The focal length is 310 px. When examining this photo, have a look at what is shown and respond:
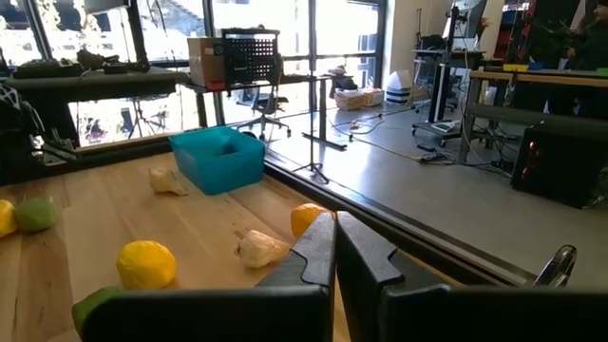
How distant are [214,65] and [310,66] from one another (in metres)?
2.52

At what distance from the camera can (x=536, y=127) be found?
7.736 ft

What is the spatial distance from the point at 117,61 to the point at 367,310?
1.35 metres

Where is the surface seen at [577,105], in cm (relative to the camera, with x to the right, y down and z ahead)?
(215.4, -52.7, 245.2)

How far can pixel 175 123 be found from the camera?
10.451 feet

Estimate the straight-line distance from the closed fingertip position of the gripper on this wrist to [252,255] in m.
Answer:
0.25

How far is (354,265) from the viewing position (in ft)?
0.25

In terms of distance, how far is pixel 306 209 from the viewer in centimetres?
37.7

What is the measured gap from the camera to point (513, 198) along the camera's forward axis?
238.3cm

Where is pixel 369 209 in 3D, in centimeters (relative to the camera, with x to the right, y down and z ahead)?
(8.3, 5.4, 43.4)

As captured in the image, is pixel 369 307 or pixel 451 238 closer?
pixel 369 307

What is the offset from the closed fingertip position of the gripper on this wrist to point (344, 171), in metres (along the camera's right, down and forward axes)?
(0.309, -0.017, 2.752)

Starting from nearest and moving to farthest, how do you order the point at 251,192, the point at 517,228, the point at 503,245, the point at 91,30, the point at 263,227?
the point at 263,227, the point at 251,192, the point at 503,245, the point at 517,228, the point at 91,30

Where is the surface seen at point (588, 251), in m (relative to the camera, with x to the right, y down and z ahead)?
(1.623, 0.467, 1.773)

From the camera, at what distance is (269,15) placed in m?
4.04

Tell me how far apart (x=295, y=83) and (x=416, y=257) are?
2614 millimetres

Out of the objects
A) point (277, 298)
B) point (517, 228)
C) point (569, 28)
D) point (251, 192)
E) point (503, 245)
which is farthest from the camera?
point (569, 28)

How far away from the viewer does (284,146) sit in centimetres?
353.2

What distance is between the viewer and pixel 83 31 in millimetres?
2884

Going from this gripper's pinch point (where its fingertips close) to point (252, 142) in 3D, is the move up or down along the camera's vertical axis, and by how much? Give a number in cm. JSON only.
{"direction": "up", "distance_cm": 7.3}

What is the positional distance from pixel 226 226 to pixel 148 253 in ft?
0.42

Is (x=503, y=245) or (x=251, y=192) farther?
(x=503, y=245)

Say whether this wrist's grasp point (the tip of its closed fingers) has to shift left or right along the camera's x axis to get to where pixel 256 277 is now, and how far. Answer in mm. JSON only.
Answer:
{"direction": "left", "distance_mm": 68}

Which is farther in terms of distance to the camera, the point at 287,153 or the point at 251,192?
the point at 287,153

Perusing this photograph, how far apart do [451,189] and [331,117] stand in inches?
102.72

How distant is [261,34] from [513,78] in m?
1.98

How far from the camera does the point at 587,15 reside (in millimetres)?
2308
